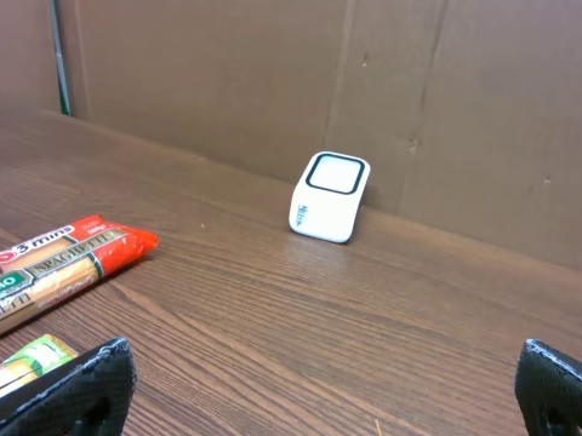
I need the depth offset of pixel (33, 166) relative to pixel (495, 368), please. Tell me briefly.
by 12.4 in
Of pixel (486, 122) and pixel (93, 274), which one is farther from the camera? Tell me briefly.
The farther one is pixel (486, 122).
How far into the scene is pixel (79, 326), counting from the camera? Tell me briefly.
14.0 in.
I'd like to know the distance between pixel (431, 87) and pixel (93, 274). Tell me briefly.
19.1 in
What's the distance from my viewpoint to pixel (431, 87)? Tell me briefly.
Estimated at 21.7 in.
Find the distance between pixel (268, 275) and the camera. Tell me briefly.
Estimated at 17.7 in.
